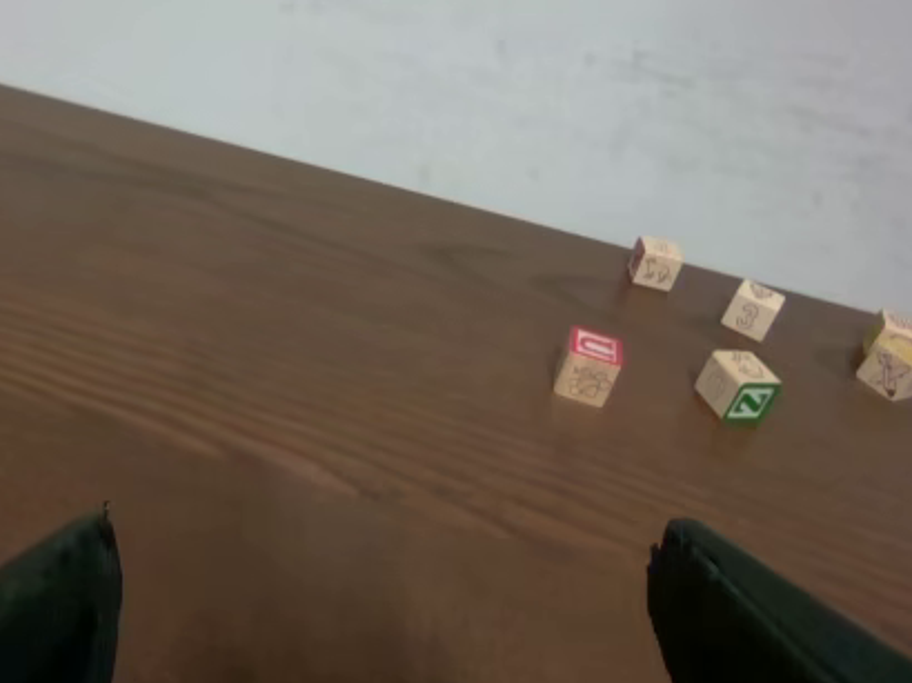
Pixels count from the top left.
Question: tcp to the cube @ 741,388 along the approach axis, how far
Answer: 0.280 metres

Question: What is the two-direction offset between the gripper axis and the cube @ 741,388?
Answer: Right 0.204 metres, then down 0.157 metres

